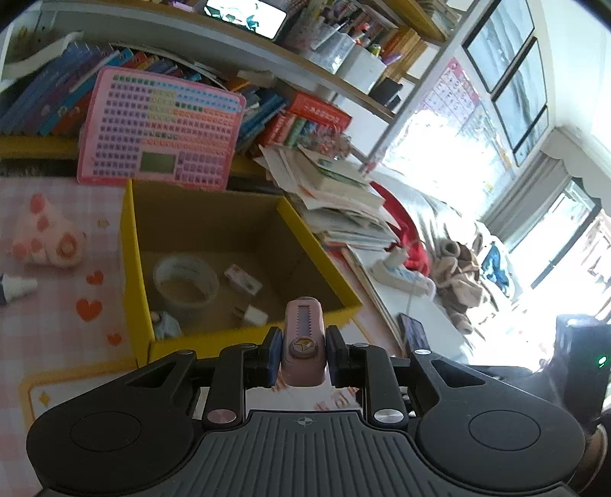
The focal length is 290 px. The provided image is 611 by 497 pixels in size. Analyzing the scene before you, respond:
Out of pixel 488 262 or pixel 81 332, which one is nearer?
pixel 81 332

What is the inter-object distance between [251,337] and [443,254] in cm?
166.1

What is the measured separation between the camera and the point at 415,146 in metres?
1.309

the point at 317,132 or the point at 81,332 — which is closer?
the point at 81,332

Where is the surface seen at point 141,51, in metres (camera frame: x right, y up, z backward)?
(-0.308, 0.396, -0.352)

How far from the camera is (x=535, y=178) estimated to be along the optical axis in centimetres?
262.6

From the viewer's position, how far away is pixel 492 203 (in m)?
2.814

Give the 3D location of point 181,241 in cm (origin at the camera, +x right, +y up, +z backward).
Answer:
(-18.2, 3.3, -38.7)

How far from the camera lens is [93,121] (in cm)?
34.0

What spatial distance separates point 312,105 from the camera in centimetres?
67.4

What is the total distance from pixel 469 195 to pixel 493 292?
3.026 feet

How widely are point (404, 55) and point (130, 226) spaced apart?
77.7 centimetres

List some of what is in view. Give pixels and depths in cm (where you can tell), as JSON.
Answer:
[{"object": "tape roll", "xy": [186, 281], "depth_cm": 36.3}, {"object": "white plug", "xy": [251, 315], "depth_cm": 35.7}, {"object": "plush paw", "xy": [46, 237]}, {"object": "yellow cardboard box", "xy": [129, 244], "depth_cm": 23.6}, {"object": "white cone", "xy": [16, 287]}, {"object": "tiny figurine", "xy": [165, 323], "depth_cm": 26.7}]

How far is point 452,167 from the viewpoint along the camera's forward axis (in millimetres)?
1643

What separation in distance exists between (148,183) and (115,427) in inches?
12.41

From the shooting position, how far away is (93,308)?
0.262 m

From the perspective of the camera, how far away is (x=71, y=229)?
0.818ft

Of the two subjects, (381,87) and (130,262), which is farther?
(381,87)
